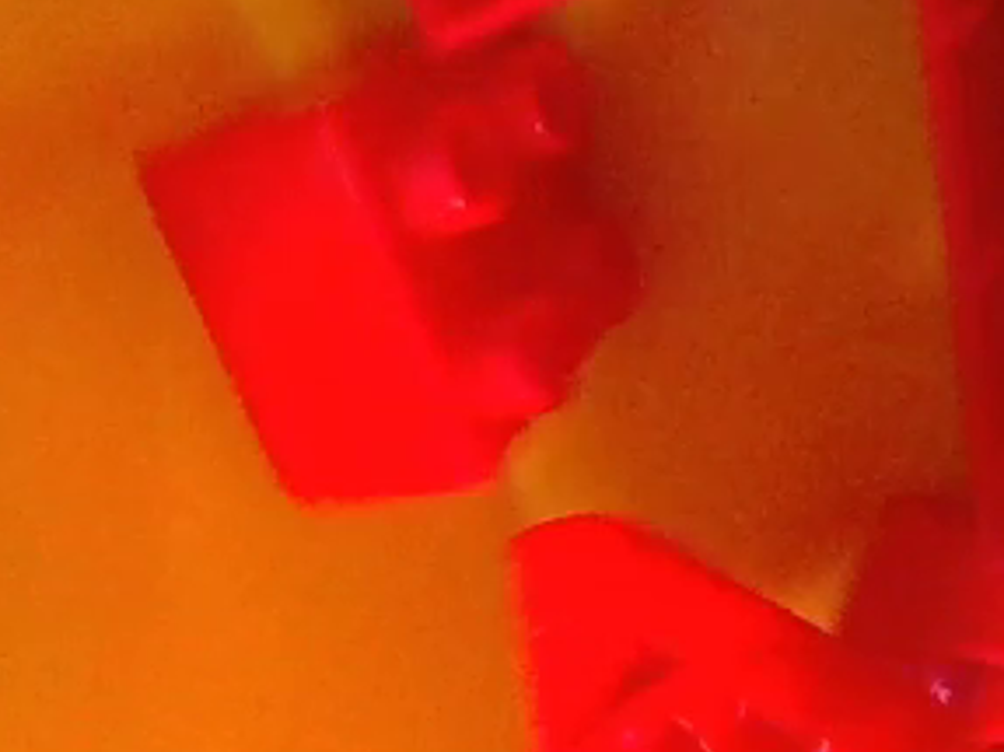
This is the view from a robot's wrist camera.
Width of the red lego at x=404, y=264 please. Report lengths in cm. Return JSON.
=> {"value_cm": 3.4}
